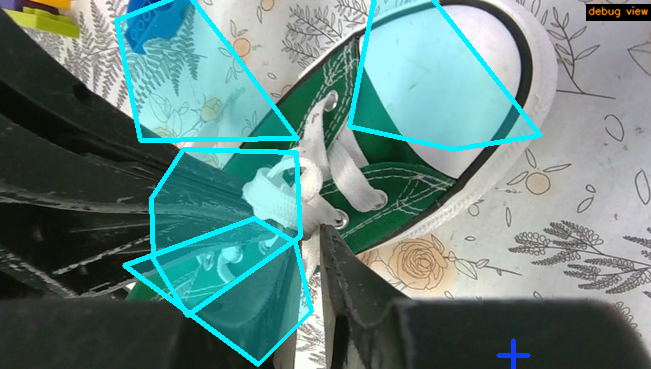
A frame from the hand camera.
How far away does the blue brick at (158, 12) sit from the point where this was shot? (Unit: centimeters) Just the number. 23.3
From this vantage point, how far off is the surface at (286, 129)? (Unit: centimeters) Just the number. 18.7
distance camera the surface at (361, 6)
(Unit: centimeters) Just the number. 19.7
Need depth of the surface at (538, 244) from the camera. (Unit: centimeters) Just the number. 17.2
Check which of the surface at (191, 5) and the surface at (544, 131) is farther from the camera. surface at (191, 5)
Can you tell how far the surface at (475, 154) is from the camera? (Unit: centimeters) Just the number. 14.5
